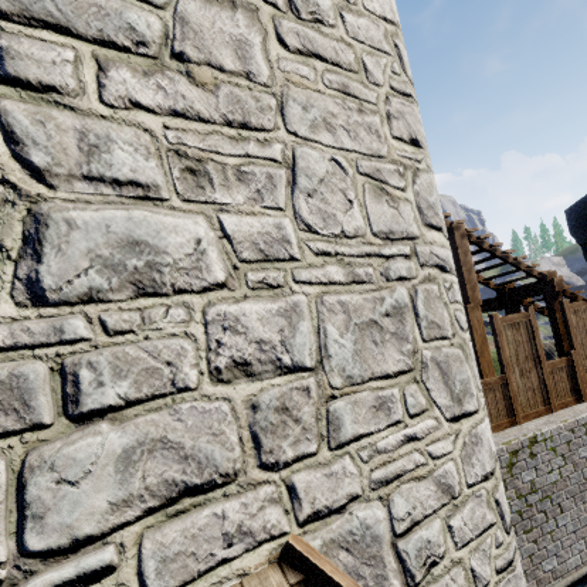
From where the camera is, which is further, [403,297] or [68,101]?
[403,297]

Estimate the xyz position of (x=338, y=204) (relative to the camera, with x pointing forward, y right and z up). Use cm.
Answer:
(393, 40, 77)

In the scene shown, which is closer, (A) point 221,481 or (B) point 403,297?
(A) point 221,481

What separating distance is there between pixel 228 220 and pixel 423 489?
2.76 meters

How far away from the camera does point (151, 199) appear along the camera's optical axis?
2.97 metres

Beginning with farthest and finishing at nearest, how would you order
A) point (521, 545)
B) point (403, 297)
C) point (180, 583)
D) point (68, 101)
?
point (521, 545)
point (403, 297)
point (68, 101)
point (180, 583)

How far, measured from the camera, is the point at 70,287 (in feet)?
8.52

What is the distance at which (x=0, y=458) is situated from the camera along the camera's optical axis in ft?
7.41

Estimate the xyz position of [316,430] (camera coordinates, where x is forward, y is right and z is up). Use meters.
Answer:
(3.30, 0.18, -1.01)

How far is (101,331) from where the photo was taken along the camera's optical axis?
8.64ft

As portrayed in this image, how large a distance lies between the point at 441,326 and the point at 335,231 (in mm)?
1520

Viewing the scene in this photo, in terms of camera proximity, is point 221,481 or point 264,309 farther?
point 264,309

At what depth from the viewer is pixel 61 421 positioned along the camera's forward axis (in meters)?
2.43

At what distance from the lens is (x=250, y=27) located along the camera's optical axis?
3785mm

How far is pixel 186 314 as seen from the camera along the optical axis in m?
2.94

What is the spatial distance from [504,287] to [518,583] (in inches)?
346

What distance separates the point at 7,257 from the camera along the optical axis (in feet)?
8.08

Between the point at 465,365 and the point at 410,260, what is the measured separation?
124cm

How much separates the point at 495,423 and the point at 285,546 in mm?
6638

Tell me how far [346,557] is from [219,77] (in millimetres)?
3657

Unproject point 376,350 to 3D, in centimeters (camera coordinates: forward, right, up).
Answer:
(382, 72, -49)

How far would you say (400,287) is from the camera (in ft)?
13.7

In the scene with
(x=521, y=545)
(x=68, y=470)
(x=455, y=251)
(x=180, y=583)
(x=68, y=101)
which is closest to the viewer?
(x=68, y=470)
